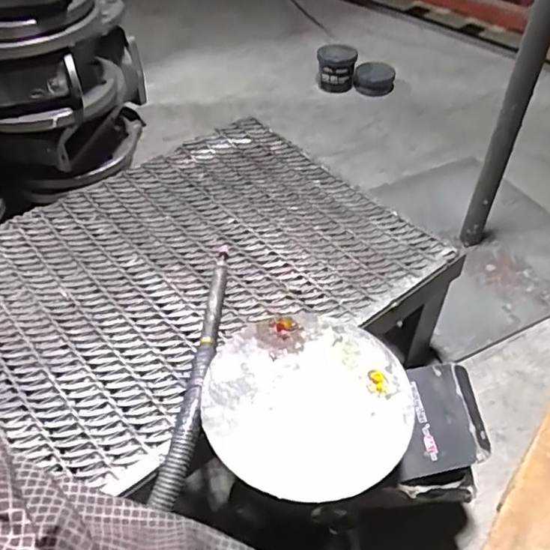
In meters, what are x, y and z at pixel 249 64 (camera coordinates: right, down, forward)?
(-0.060, -0.492, 1.294)

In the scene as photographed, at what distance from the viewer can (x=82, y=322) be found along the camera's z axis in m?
0.556

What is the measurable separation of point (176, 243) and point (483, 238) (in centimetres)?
52.3

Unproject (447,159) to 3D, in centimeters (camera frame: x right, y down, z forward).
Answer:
(32.5, -21.8, 103.9)

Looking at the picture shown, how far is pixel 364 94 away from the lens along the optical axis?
4.006 feet

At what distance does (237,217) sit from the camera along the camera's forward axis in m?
0.665

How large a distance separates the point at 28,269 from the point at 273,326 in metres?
0.297

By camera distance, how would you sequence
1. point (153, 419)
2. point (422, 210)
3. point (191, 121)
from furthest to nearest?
point (191, 121) → point (422, 210) → point (153, 419)

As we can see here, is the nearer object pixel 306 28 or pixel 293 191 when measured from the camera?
pixel 293 191

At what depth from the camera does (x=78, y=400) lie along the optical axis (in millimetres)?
496

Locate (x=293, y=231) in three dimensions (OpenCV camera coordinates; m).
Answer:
(0.021, -0.051, 0.646)

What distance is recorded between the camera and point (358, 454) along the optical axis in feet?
1.353

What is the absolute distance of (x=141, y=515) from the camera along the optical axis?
0.228 m

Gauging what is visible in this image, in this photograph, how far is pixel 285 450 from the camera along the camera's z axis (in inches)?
16.31

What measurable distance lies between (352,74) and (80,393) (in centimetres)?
96.7

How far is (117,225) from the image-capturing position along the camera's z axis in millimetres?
661

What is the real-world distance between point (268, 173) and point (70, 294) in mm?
293

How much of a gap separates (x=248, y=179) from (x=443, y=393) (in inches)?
14.10

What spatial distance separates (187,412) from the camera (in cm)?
45.7

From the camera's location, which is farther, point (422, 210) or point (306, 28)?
point (306, 28)

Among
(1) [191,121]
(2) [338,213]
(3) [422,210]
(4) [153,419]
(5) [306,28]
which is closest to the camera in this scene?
(4) [153,419]

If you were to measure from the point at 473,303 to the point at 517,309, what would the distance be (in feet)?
0.210

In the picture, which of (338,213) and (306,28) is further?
(306,28)
